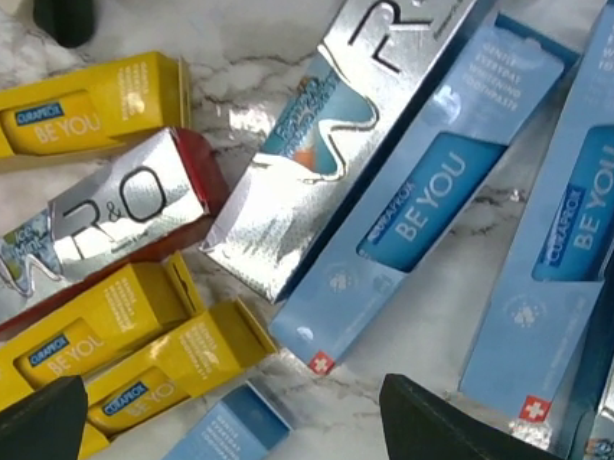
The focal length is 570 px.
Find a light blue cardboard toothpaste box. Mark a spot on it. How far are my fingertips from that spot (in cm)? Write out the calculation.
Where the fingertips would meet: pixel (230, 389), depth ≈ 14.9 cm
Light blue cardboard toothpaste box: pixel (506, 69), depth ≈ 22.0 cm
Ahead = object depth - fingertip depth = 22.0 - 14.9 = 7.1 cm
Right of the fingertips ≈ 10.5 cm
Down from the fingertips ≈ -11.6 cm
Straight-line distance = √(ahead² + right² + down²) = √(7.1² + 10.5² + (-11.6)²) = 17.2 cm
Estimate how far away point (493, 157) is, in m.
0.237
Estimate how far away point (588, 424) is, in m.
0.224
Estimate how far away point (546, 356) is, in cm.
22.7
